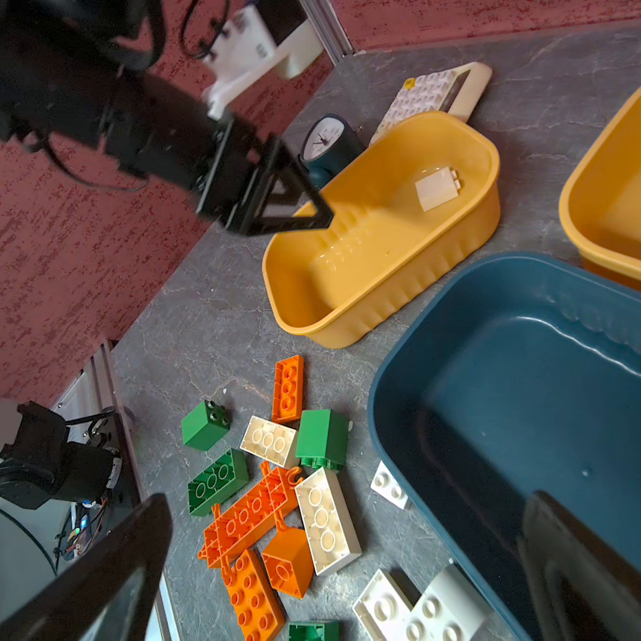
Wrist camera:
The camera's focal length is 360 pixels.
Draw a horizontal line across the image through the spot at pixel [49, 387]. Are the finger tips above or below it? below
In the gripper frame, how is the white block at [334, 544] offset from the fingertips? left by 0.6 cm; down by 17.5 cm; forward by 10.6 cm
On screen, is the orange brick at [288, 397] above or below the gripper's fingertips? above
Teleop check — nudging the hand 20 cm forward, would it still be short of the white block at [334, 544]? no
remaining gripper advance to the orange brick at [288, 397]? 23.5 cm
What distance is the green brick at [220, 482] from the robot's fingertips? 31.4 cm
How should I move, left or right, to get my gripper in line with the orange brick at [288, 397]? left
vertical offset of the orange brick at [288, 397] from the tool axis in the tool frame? down by 15.0 cm
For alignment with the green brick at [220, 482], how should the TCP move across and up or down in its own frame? left by 12.4 cm; down by 21.7 cm
